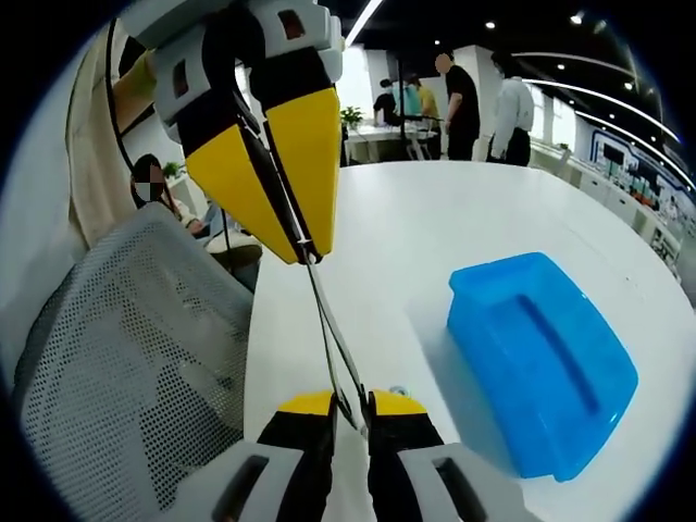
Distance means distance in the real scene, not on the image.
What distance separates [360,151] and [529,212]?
3000 mm

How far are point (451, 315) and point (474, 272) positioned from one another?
41mm

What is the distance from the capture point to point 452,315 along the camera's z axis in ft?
0.565

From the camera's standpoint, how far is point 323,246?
0.062 m

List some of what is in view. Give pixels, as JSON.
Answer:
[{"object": "thin metal tweezers", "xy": [325, 326]}, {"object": "small washer", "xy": [396, 388]}]

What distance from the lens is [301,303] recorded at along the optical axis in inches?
8.85

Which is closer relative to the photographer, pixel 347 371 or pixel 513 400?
pixel 513 400

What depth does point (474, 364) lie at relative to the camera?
145 mm

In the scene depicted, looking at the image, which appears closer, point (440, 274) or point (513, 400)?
point (513, 400)

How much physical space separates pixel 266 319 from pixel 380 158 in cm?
286.1

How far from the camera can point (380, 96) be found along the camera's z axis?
2642 millimetres

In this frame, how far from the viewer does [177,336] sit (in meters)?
0.150

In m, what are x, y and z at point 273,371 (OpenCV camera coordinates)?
(-0.063, 0.074, 0.169)

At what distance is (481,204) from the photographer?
1.242ft

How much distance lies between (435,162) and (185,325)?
0.785m

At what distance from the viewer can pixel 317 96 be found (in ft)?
0.148

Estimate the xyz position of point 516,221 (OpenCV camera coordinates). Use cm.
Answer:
(29.4, -10.4, 32.4)

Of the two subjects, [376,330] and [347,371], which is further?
[376,330]
